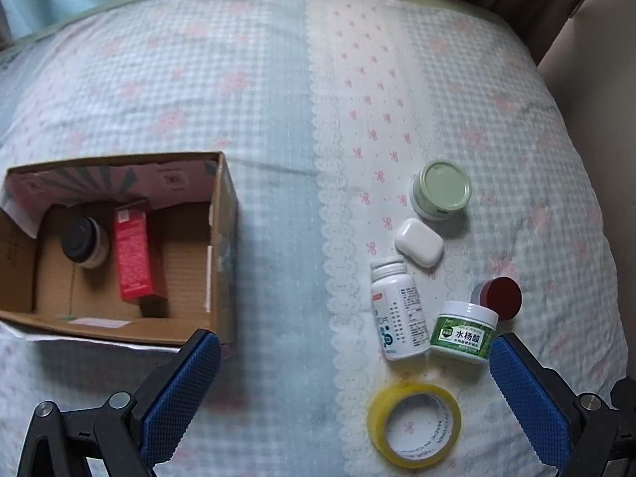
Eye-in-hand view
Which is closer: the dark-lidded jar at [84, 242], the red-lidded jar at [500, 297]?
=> The dark-lidded jar is closer.
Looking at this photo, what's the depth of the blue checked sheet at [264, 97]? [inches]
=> Close to 15.4 in.
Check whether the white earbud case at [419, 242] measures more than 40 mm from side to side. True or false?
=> true
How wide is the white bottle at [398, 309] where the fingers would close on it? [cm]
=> The white bottle at [398, 309]: about 4.8 cm.
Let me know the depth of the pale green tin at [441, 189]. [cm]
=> The camera is 36.4 cm from the pale green tin at [441, 189].
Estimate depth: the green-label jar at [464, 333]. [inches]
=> It's about 11.9 in away.
